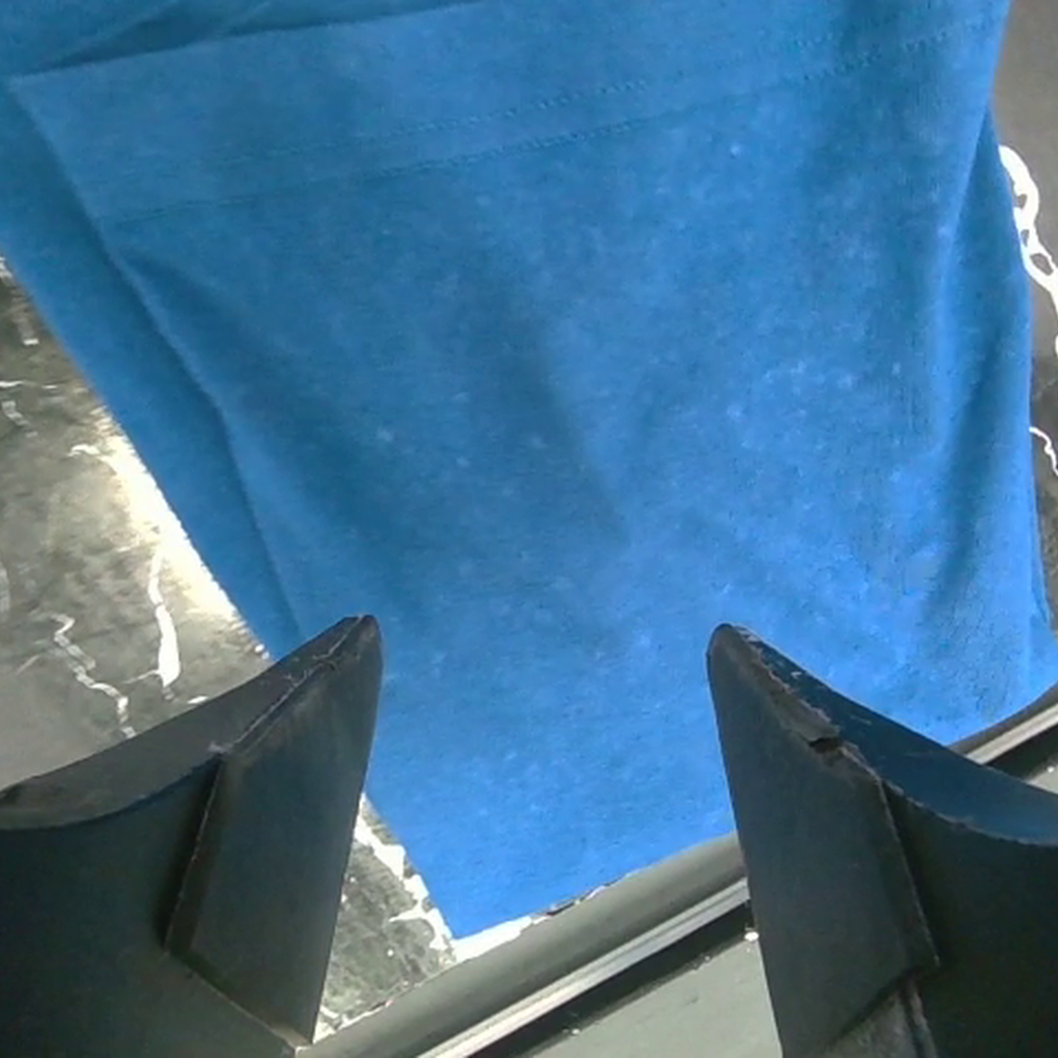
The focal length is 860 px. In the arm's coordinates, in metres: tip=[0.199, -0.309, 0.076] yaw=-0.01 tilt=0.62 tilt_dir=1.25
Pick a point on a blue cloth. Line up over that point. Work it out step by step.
Blue cloth: pixel (556, 450)
Where the gripper would land: (495, 554)
Offset right in the picture ≈ 0.014 m
Offset up in the picture ≈ 0.025 m
Picture right, in the arm's axes = (cos(yaw), sin(yaw)) = (cos(-0.01), sin(-0.01)) = (1.000, -0.010)
Picture up, in the arm's axes = (-sin(yaw), cos(yaw)) = (0.010, 1.000)
Move = offset right × picture right + offset up × picture up = 0.014 × (1.000, -0.010) + 0.025 × (0.010, 1.000) = (0.014, 0.025) m
New position = tip + move = (0.199, -0.309) + (0.014, 0.025) = (0.213, -0.284) m
Distance to move = √(0.014² + 0.025²) = 0.029 m
Lined up to begin with (within 0.02 m)? 0.029 ≥ 0.02, so no
